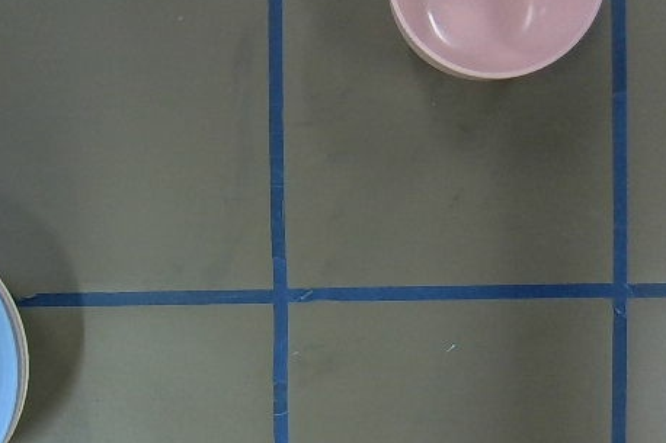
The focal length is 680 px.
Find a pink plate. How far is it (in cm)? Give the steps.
Pixel: (486, 18)
Endpoints: (396, 17), (594, 17)
Span in the image = 594 - 396 = 198 px
True span ≈ 12.5 cm
Distance from the camera = focal length · true span / span in the image = 680 · 12.5 / 198 = 42.9 cm
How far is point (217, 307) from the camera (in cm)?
48.0
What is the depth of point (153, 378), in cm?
48.4
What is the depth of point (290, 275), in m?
0.477
